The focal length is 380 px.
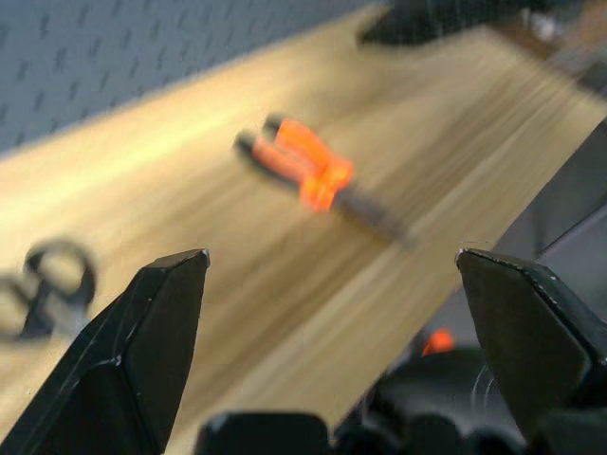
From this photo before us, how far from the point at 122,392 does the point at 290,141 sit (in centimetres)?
26.4

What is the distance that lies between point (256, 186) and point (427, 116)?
0.601ft

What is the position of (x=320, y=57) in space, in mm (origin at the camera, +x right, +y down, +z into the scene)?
(17, -176, 380)

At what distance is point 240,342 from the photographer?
22.5 centimetres

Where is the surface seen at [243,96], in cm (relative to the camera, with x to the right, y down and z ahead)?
(-5.3, -11.9, 33.2)

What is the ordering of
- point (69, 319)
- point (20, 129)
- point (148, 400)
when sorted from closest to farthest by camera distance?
point (148, 400), point (69, 319), point (20, 129)

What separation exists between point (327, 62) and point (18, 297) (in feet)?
1.07

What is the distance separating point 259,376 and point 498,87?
377 mm

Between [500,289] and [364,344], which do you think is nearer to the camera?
[500,289]

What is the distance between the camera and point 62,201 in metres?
0.25

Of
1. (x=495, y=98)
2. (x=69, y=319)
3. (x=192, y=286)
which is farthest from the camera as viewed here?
(x=495, y=98)

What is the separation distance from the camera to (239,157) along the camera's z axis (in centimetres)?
29.5

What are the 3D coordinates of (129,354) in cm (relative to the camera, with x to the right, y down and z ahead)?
(-2.9, 2.1, 6.3)

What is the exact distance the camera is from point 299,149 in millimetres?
304

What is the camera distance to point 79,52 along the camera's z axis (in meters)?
0.25

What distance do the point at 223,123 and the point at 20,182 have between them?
15.1 cm

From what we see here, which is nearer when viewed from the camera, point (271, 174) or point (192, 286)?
point (192, 286)

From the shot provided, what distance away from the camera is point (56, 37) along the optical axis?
0.770ft

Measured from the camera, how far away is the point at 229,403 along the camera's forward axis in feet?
0.68

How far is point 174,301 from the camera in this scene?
3.18 inches

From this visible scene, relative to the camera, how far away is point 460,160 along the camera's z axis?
32.8 cm

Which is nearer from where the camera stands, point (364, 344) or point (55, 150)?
point (364, 344)

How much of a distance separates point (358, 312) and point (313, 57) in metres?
0.27
